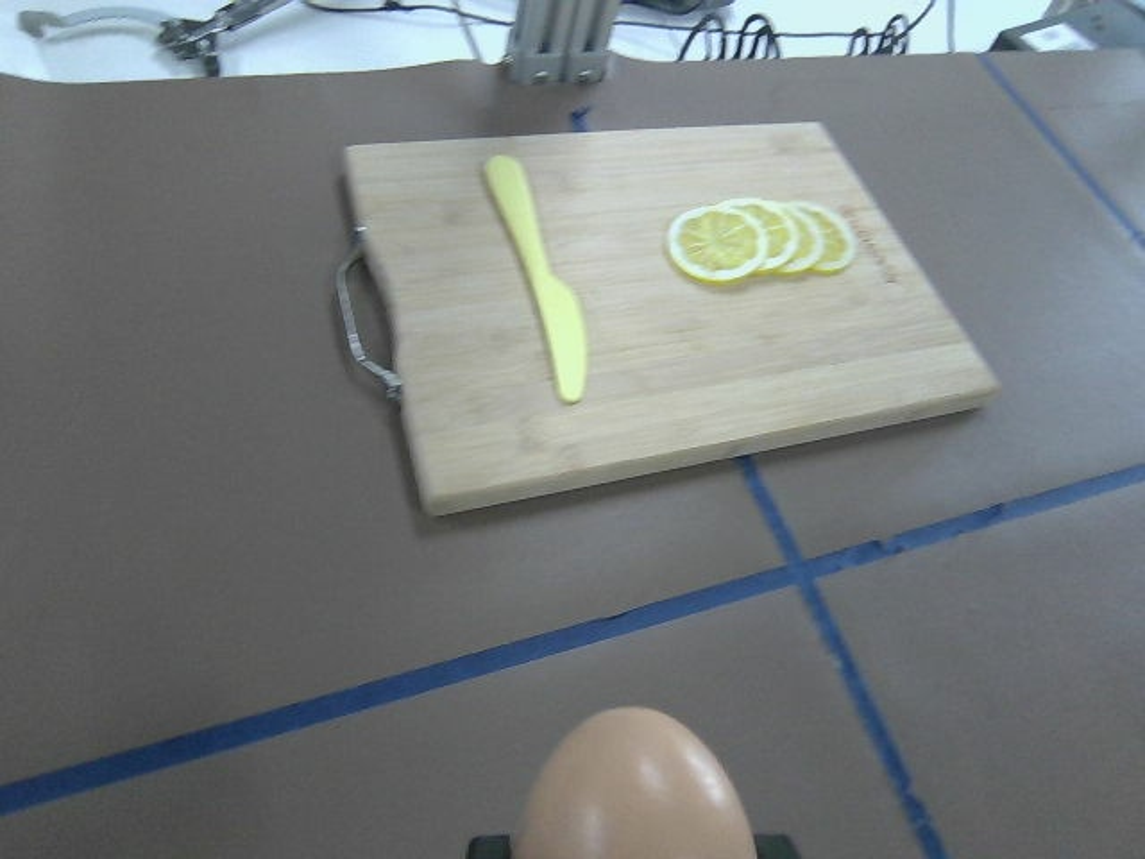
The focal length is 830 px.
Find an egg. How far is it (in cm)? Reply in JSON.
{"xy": [630, 788], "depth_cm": 14.6}
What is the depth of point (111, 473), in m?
0.363
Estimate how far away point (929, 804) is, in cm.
36.3
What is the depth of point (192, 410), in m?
0.389
